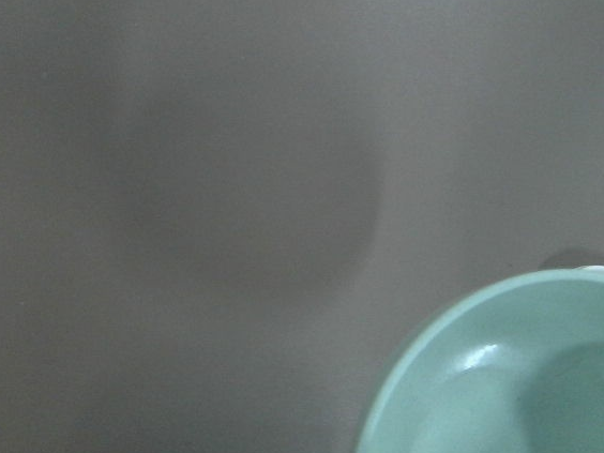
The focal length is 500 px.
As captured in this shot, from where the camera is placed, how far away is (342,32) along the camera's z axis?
26.6cm

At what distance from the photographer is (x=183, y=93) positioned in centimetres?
24.7

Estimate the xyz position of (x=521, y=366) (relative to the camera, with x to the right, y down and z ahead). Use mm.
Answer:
(86, 55, 195)

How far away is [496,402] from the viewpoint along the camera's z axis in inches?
7.68

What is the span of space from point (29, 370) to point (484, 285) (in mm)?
256

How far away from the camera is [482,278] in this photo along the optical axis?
30.9 centimetres

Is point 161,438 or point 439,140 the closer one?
point 161,438

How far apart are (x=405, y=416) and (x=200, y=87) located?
0.18 m

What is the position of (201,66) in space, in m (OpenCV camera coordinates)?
(-0.050, -0.079, 0.248)

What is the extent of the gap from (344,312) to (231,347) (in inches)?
2.58

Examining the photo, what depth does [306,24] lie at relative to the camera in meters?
0.26

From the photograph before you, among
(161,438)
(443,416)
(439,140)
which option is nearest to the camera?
(443,416)

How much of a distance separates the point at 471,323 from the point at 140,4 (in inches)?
8.11

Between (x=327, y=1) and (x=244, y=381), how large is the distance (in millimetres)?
208

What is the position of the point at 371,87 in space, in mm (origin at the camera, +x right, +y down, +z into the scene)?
(38, -77, 274)

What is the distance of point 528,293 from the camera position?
0.18m

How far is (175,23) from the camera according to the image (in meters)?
0.24

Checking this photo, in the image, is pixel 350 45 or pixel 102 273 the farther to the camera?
pixel 350 45

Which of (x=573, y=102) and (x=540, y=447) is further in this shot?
(x=573, y=102)

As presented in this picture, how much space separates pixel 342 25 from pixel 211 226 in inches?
5.04

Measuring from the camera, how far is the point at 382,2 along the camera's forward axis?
0.27 meters

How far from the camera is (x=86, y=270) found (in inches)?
9.54

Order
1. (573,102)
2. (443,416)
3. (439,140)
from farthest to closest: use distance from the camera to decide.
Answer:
(573,102) > (439,140) > (443,416)
